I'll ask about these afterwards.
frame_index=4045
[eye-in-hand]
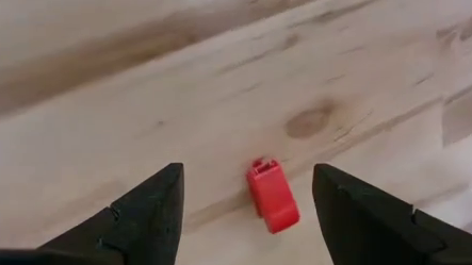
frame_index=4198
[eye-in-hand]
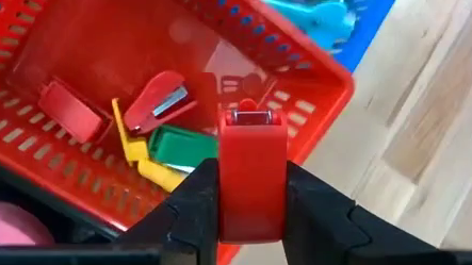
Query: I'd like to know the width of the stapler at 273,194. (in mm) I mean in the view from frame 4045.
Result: ~21 millimetres
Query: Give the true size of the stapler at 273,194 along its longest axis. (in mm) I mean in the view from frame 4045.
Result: ~41 millimetres
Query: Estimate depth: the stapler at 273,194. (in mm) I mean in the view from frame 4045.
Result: ~183 millimetres
